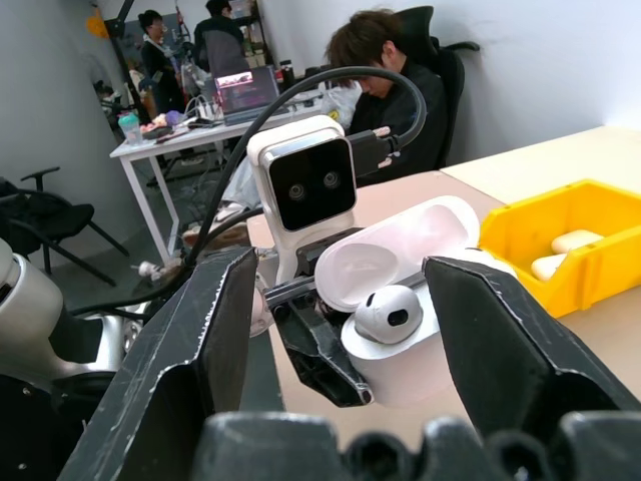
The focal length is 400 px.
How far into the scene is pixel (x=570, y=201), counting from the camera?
43.6 centimetres
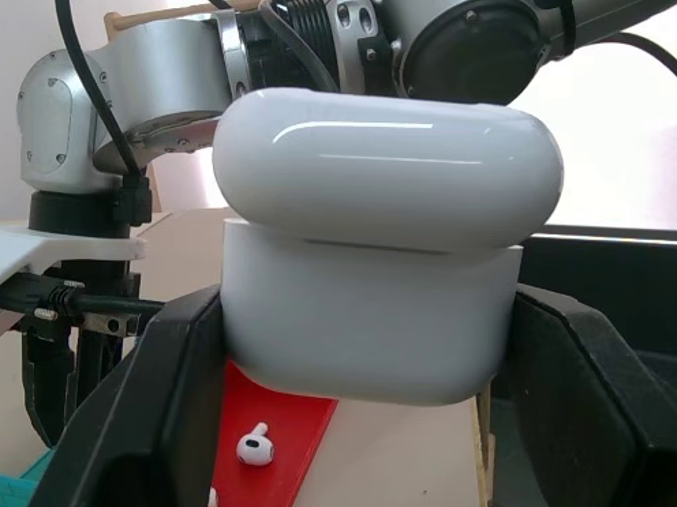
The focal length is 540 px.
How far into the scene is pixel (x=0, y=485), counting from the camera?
21.7 centimetres
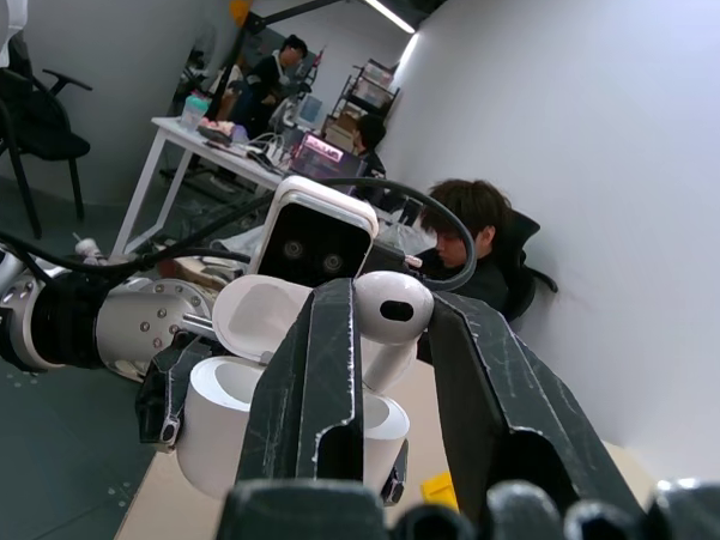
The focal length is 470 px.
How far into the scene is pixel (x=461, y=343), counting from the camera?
7.7 centimetres
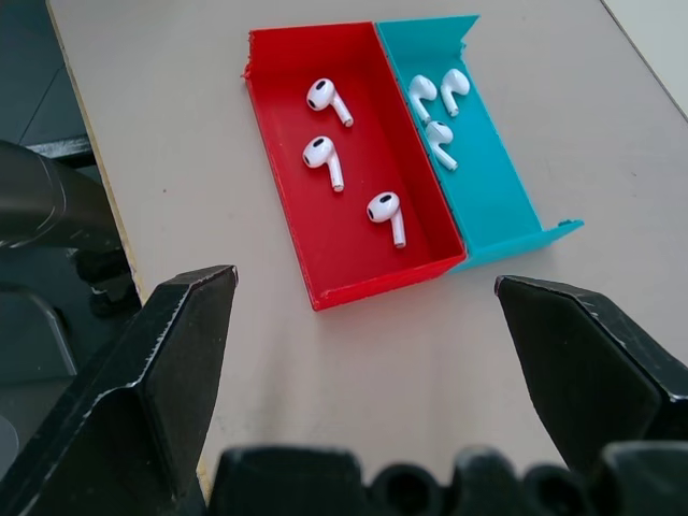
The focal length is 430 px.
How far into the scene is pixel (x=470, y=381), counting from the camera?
21.2 centimetres
